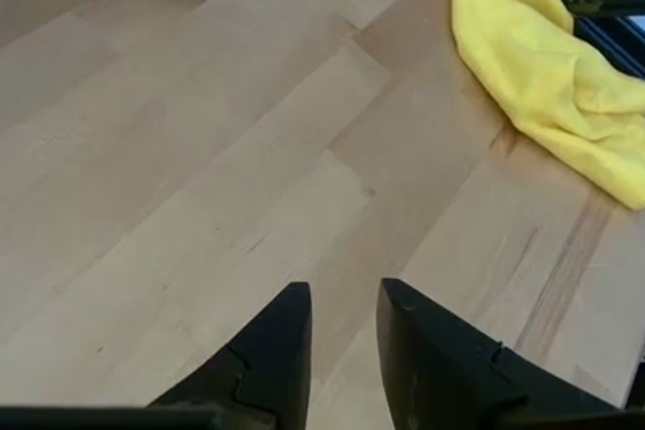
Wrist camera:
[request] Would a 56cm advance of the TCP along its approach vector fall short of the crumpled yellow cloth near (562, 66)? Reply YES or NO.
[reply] NO.
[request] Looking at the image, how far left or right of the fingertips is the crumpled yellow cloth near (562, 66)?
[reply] Right by 22.0cm.
